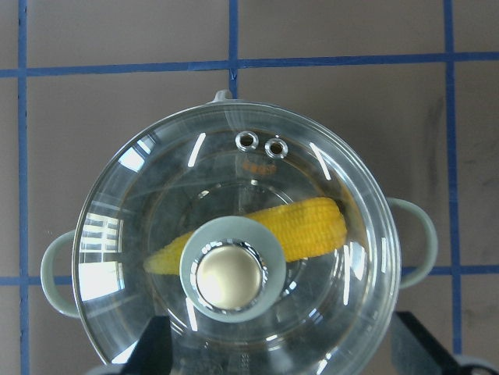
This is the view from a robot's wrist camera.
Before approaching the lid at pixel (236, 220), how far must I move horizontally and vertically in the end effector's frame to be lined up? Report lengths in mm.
Move the gripper 22 mm left and 31 mm up.
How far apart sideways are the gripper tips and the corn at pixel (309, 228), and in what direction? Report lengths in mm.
Probably 36 mm right.
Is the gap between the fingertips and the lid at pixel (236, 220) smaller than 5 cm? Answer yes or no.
No.
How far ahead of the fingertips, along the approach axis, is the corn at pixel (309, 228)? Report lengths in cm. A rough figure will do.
14 cm in the pointing direction.
